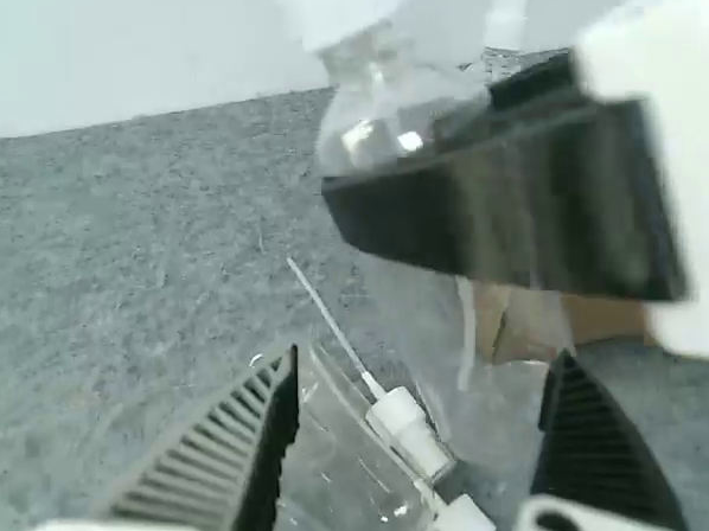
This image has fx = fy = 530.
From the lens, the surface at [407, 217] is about 3.7 in away.
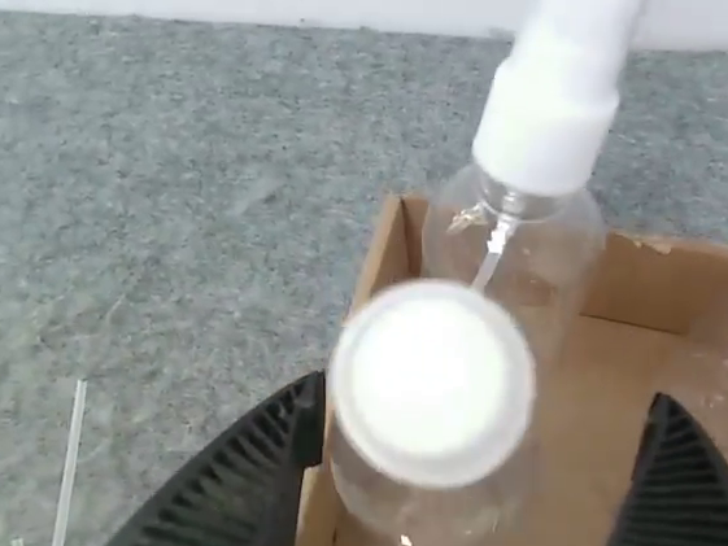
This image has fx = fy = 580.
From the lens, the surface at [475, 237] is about 5.0 in away.
